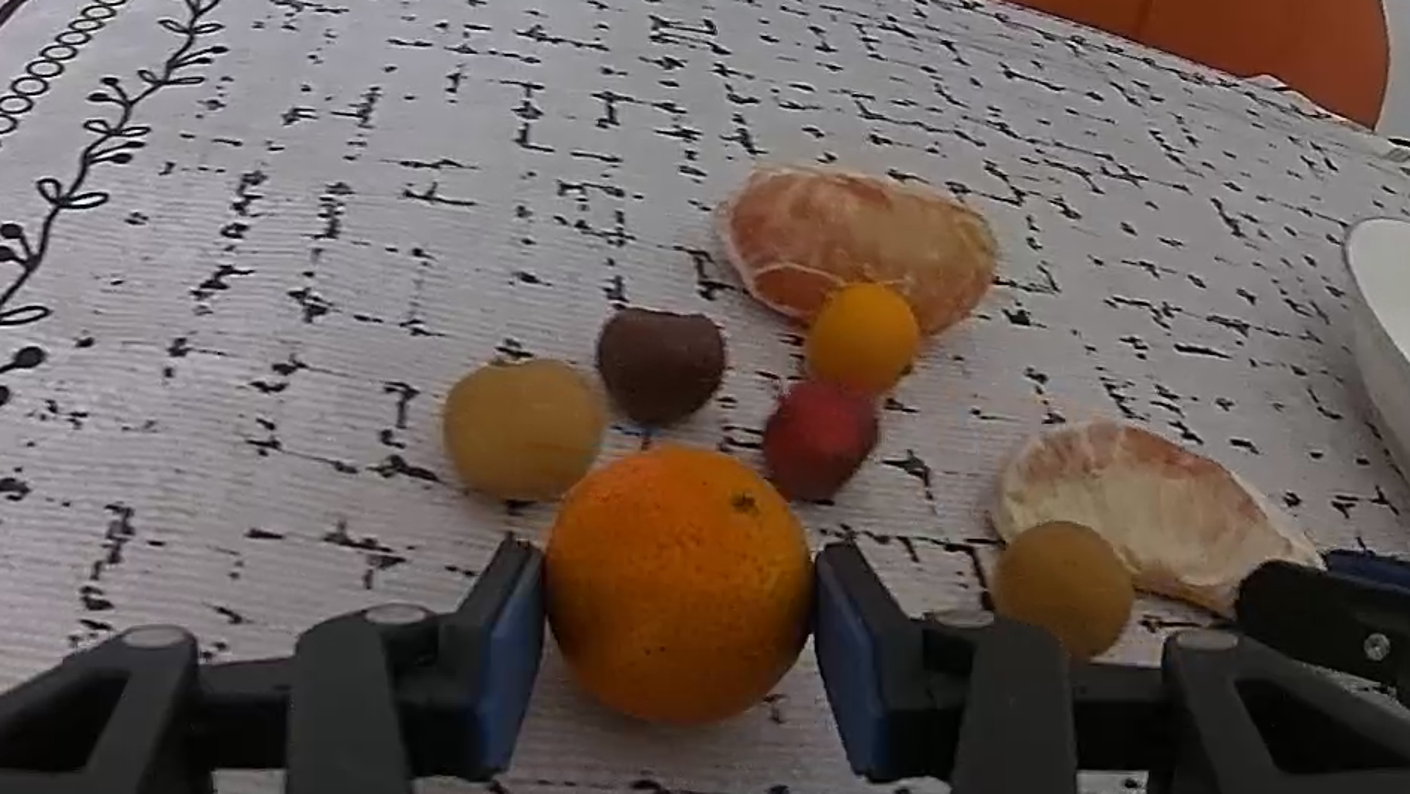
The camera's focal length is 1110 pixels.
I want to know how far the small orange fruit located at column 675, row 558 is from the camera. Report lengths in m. That's 0.138 m.
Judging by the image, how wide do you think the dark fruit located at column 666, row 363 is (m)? Maybe 0.025 m.
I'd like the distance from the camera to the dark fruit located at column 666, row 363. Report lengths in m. The dark fruit located at column 666, row 363 sits about 0.217 m away.
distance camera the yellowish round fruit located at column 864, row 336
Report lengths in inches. Somewhere near 9.5 in.
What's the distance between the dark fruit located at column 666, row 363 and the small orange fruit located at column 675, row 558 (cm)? roughly 8.2 cm
